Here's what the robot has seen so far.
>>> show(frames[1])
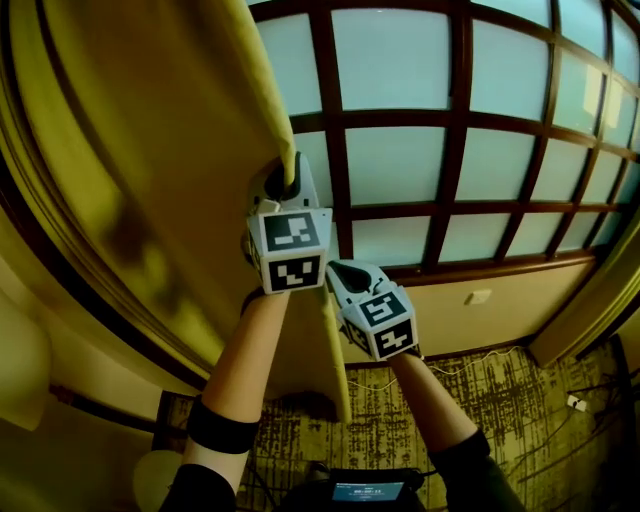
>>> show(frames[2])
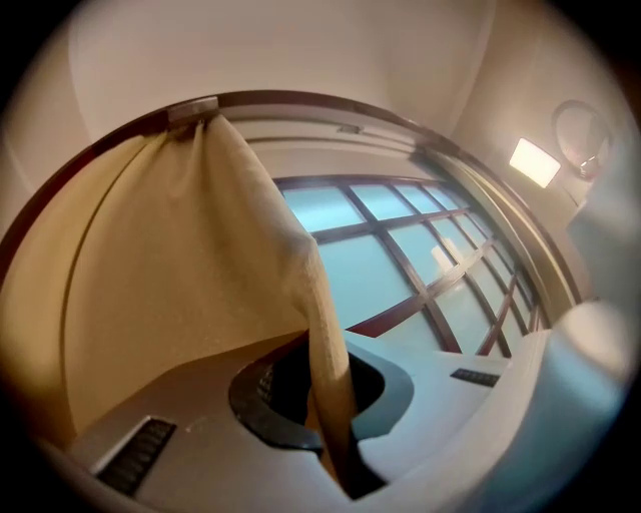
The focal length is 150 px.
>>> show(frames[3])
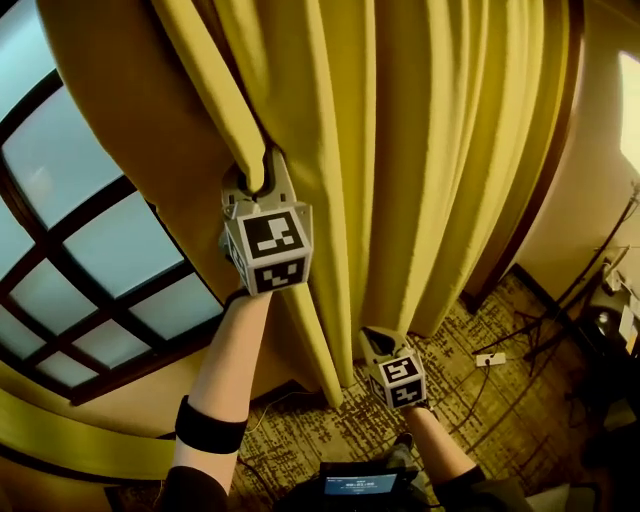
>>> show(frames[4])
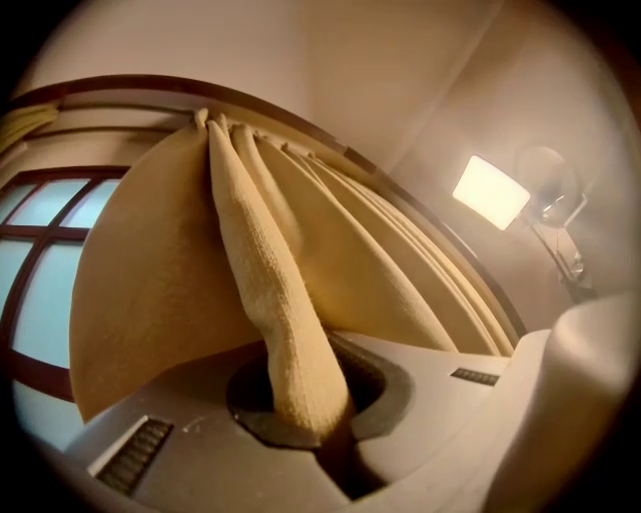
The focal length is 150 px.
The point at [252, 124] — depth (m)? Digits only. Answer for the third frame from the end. 0.584
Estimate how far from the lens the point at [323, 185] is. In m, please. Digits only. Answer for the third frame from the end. 0.571
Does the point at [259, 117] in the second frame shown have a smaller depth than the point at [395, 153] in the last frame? Yep.
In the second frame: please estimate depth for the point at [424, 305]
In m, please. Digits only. 0.335
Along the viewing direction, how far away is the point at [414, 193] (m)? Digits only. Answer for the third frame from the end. 0.701
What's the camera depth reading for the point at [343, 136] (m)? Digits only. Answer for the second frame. 0.809
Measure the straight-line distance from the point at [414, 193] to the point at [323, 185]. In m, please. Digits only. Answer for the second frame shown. 0.508
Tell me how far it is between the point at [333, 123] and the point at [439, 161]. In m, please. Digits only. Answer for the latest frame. 0.681
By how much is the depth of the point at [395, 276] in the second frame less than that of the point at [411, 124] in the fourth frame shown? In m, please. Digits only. 0.326
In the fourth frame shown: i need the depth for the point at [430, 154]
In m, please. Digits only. 0.720
